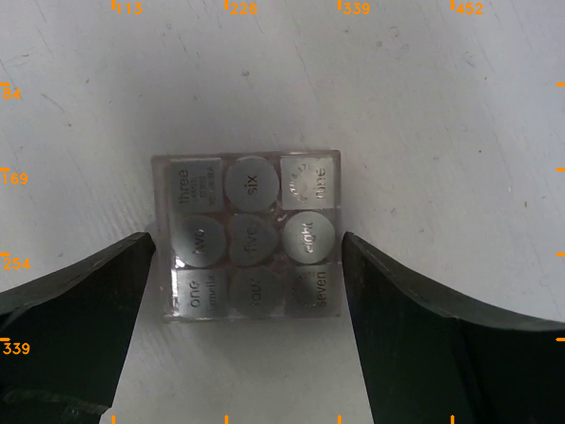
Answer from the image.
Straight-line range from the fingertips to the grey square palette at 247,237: 15 mm.
